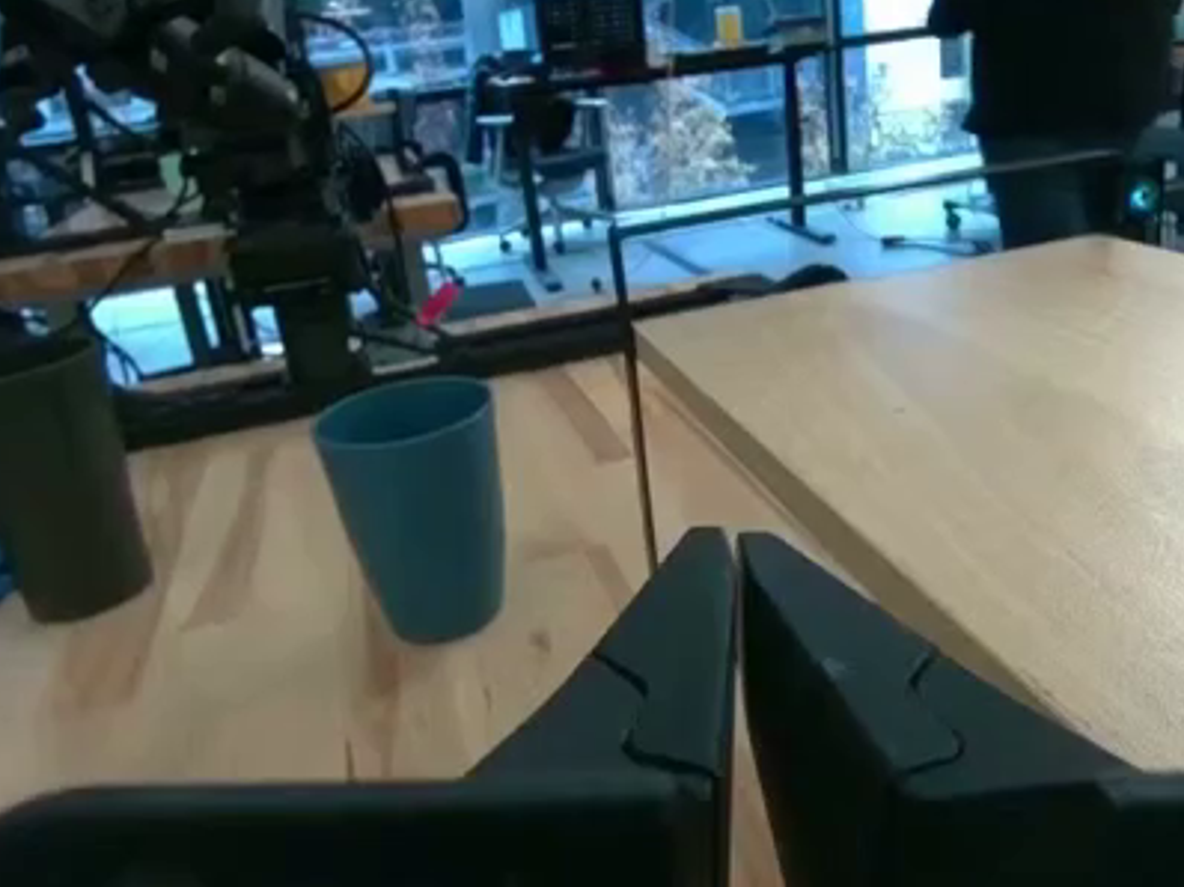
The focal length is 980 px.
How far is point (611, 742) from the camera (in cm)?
6.2
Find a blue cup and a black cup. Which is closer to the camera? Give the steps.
Blue cup: at (423, 516), depth ~ 39.8 cm
Black cup: at (22, 412), depth ~ 43.8 cm
Comparison: 39.8 < 43.8
Closer to the camera: blue cup
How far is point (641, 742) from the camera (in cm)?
6.2
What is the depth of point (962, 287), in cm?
33.3
